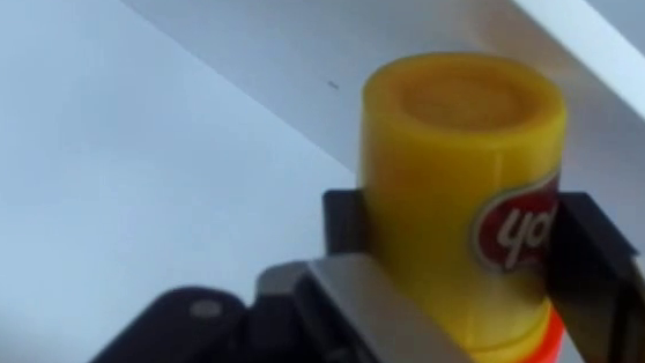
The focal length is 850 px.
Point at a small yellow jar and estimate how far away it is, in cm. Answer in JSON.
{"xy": [442, 168], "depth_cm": 13.8}
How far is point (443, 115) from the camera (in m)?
0.147
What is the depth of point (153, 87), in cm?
39.7
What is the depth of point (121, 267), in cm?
39.8
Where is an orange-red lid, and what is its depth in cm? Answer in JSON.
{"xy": [533, 362], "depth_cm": 15.9}
